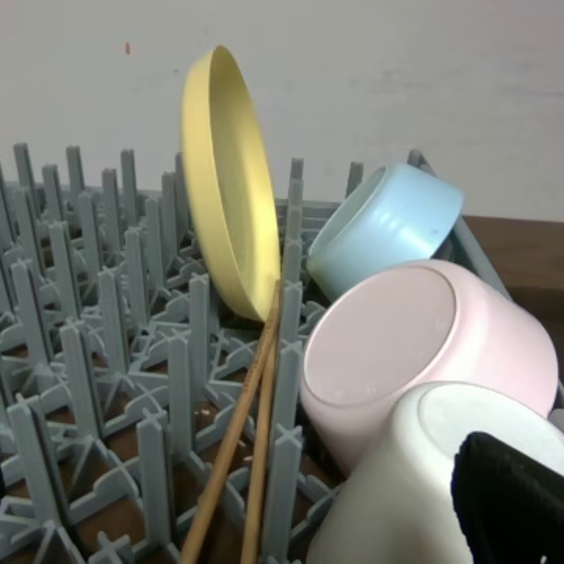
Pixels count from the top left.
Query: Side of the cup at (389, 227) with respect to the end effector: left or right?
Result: right
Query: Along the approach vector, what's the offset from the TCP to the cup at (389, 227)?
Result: around 22.0 centimeters
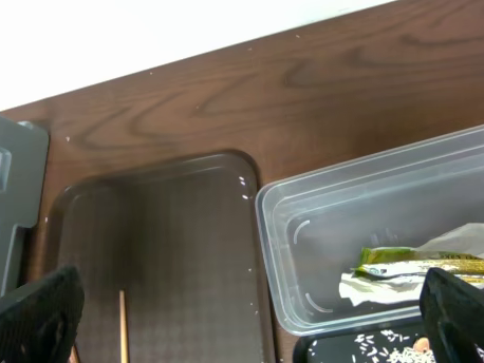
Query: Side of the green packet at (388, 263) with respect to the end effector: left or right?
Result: right
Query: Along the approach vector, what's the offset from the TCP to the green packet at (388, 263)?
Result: around 18.6 centimeters
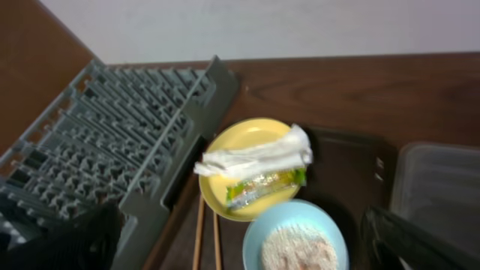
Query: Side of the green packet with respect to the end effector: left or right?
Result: right
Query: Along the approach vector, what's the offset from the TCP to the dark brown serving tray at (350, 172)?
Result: around 22.5 centimeters
